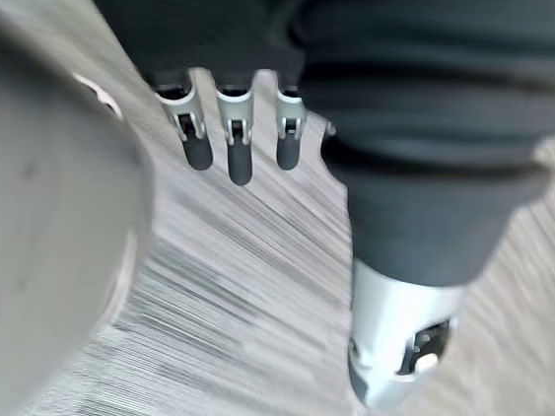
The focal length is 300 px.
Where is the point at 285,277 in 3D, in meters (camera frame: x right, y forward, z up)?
(0.018, 0.639, -0.151)

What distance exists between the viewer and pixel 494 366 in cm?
106.1

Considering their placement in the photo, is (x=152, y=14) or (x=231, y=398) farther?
(x=231, y=398)

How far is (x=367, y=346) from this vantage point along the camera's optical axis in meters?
0.079

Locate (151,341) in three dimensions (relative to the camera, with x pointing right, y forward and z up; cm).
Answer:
(-22.0, 50.2, -23.3)

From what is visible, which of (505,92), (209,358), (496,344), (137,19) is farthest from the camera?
(496,344)

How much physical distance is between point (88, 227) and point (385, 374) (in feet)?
0.540

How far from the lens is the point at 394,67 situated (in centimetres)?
5.1

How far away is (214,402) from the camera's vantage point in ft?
1.796

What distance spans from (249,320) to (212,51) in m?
0.583

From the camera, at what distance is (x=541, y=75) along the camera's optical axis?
1.87 inches

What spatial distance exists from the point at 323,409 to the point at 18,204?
76.6 centimetres

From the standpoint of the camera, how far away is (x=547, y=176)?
0.062m

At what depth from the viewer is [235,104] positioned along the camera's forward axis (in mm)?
156

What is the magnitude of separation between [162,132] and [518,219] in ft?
4.239

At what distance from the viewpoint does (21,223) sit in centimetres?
12.8

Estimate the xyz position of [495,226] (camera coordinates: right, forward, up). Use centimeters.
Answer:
(4.4, 6.1, -0.4)

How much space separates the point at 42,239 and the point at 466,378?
1241 millimetres

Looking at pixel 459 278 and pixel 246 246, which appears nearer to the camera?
pixel 459 278

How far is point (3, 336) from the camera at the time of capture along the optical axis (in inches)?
5.27

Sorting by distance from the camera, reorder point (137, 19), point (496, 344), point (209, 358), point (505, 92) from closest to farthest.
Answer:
point (505, 92), point (137, 19), point (209, 358), point (496, 344)

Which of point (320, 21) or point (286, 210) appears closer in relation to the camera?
point (320, 21)

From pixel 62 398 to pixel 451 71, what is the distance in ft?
2.103
